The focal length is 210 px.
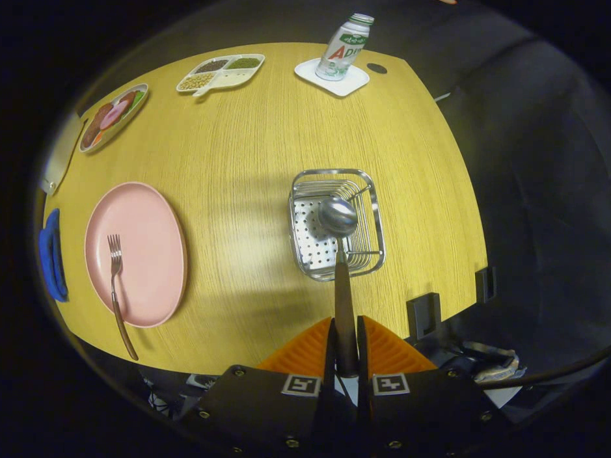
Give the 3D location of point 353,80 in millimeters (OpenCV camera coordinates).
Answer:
(76, -361, 335)

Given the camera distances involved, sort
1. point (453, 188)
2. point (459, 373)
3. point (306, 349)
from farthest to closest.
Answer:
point (453, 188) > point (306, 349) > point (459, 373)

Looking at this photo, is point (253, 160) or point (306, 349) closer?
point (306, 349)

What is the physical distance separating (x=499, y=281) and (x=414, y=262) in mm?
596

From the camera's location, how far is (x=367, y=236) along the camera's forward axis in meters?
0.29

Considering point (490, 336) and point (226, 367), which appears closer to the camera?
point (226, 367)

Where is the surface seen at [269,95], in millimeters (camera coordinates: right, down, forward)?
(-80, -269, 305)

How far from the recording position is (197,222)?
0.25 metres

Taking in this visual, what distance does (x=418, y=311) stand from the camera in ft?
0.89

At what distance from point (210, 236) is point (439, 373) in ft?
0.89

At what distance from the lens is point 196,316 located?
23.3cm

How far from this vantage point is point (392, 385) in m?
0.05

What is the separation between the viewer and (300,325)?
0.26m

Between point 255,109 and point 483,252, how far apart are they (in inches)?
21.59

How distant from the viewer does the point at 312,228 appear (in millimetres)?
277

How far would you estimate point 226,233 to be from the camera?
0.26 metres

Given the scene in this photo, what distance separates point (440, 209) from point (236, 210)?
336 millimetres
